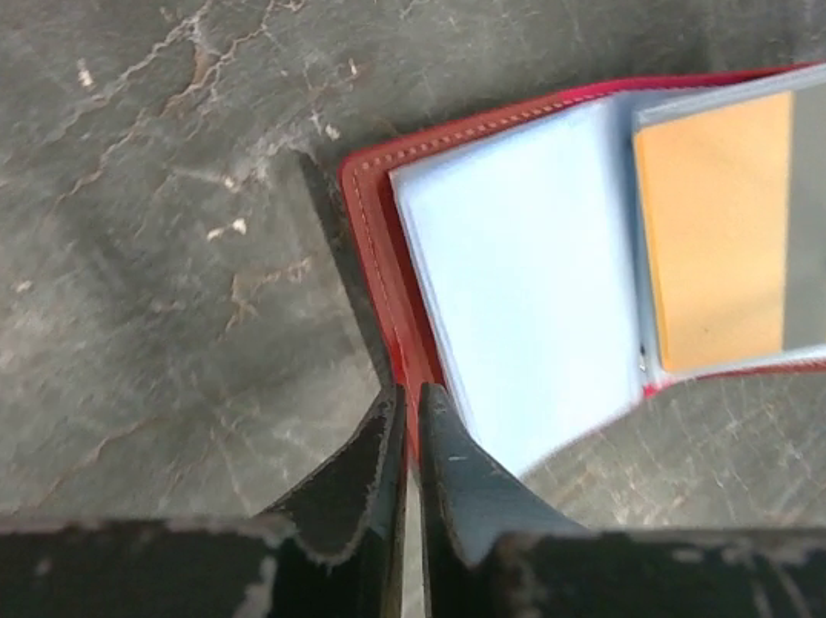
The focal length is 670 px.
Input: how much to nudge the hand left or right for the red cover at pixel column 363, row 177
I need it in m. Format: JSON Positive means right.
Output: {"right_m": -0.011}
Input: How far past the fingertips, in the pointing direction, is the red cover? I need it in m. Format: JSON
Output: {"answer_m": 0.045}
